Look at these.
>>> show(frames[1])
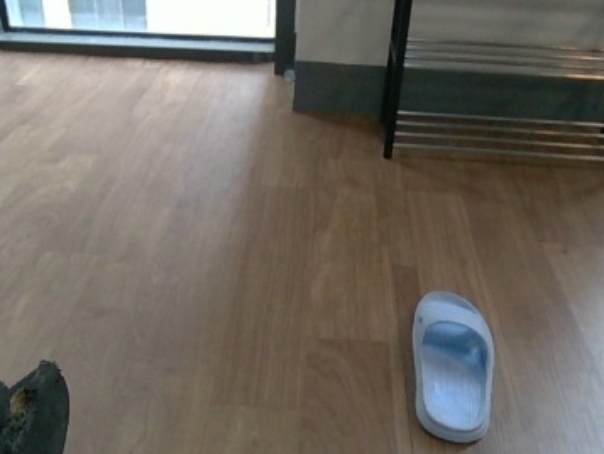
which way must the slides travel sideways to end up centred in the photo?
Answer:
left
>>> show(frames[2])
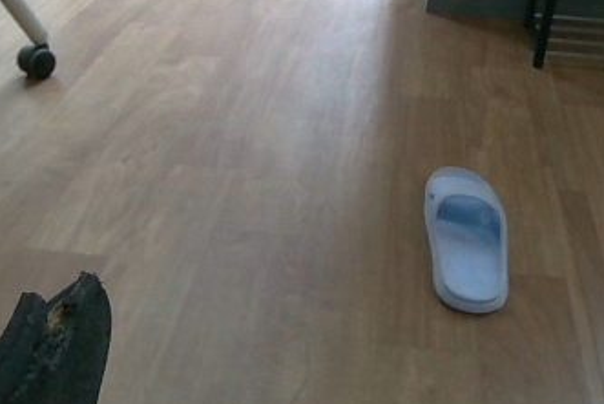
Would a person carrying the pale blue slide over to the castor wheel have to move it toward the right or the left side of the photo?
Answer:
left
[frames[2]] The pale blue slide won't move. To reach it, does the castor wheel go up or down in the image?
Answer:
down
